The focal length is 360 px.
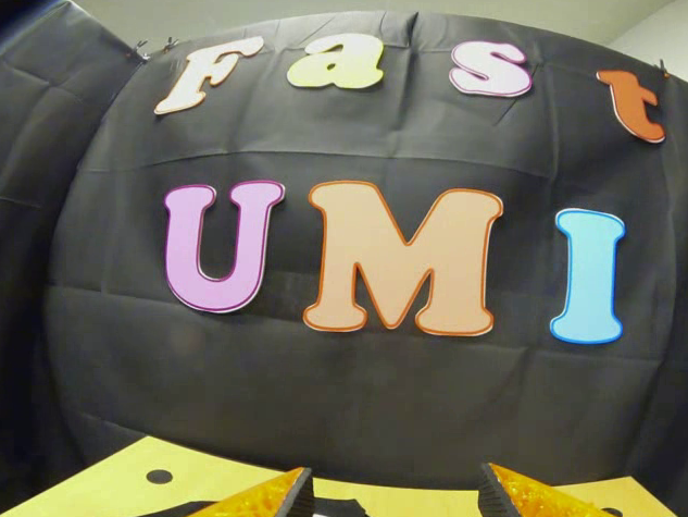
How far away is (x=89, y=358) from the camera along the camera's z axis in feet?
2.492

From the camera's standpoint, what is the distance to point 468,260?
675mm

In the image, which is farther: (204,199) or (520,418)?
(204,199)

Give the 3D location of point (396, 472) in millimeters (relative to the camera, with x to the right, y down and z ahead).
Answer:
(102, 502, 621)

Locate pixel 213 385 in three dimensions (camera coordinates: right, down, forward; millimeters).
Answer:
(-292, 294, 699)

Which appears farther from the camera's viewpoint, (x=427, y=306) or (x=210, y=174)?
(x=210, y=174)

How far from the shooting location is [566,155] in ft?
2.293

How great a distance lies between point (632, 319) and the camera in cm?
60.8

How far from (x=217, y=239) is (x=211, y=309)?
169 mm

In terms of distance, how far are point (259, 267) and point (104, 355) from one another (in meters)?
0.514

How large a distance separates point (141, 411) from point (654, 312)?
1.284 metres

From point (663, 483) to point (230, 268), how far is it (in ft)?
4.405

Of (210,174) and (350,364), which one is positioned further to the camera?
(210,174)

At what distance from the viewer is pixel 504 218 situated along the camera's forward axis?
686 millimetres

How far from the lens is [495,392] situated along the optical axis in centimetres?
62.4

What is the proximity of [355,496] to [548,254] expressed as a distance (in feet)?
2.272

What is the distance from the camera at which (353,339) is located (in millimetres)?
679

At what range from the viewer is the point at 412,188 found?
72.0 centimetres

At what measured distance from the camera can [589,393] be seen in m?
0.593

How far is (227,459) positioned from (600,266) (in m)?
0.977

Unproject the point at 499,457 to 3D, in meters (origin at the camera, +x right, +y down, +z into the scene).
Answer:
(0.328, 0.463, 0.595)
